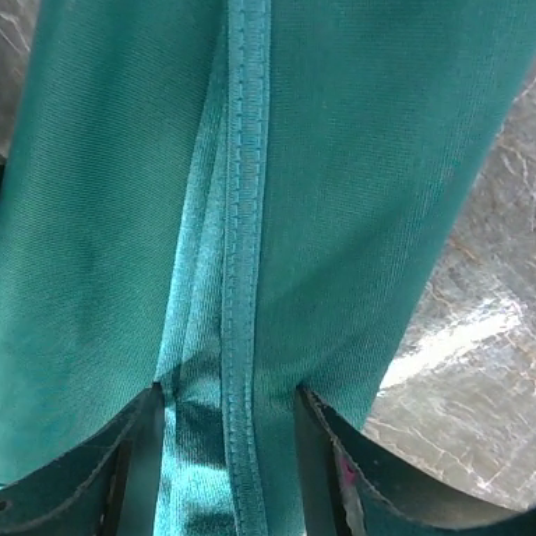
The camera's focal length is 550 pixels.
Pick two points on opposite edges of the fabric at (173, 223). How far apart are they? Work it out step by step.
Real size ≈ 10.4 cm
Edges: (13, 148), (403, 332)
Size in the image = √((403 − 13)² + (332 − 148)²) = 431 px
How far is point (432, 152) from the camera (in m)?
0.118
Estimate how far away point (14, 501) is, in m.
0.076
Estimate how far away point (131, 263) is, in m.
0.137
